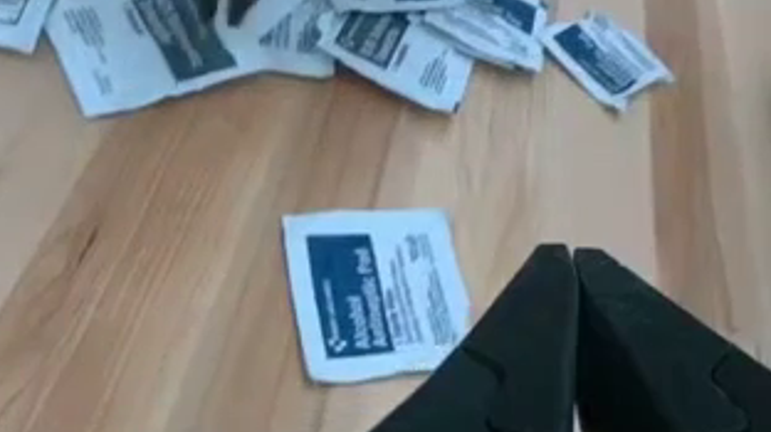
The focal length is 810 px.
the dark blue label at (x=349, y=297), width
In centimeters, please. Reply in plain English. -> Edge to edge, the dark blue label at (x=349, y=297) spans 1.7 cm.
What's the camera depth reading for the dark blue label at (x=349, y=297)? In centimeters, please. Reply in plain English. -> The distance from the camera to the dark blue label at (x=349, y=297) comes out to 21.9 cm.
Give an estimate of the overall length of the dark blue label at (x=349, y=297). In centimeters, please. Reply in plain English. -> From one end to the other, the dark blue label at (x=349, y=297) is roughly 3.5 cm.
